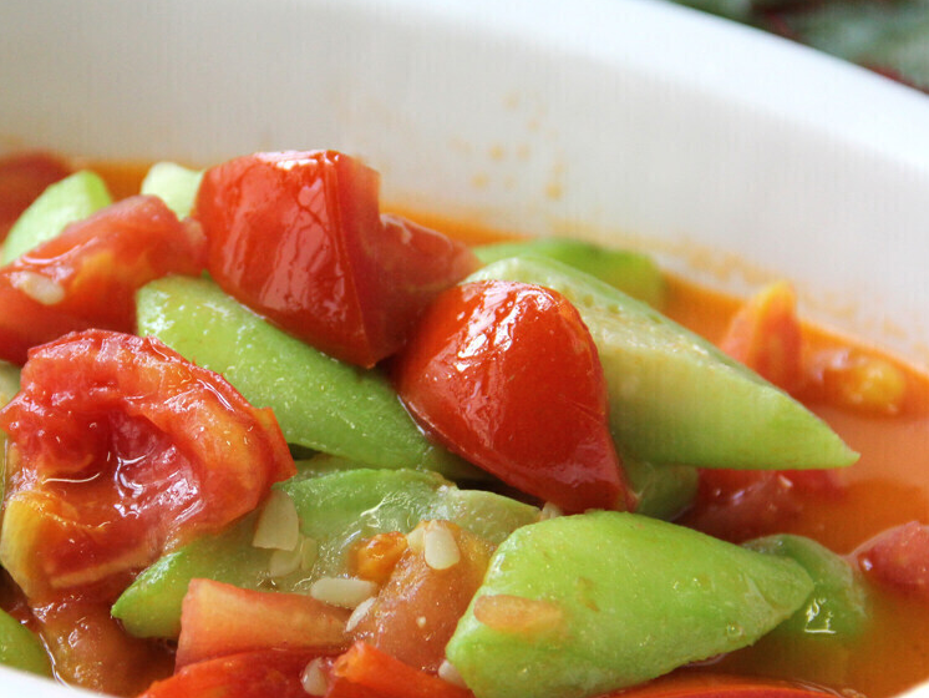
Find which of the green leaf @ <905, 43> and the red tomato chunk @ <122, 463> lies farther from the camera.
The green leaf

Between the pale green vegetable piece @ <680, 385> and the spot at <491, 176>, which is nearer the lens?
The pale green vegetable piece @ <680, 385>

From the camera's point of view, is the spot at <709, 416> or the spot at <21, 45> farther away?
The spot at <21, 45>

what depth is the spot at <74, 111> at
41.3 cm

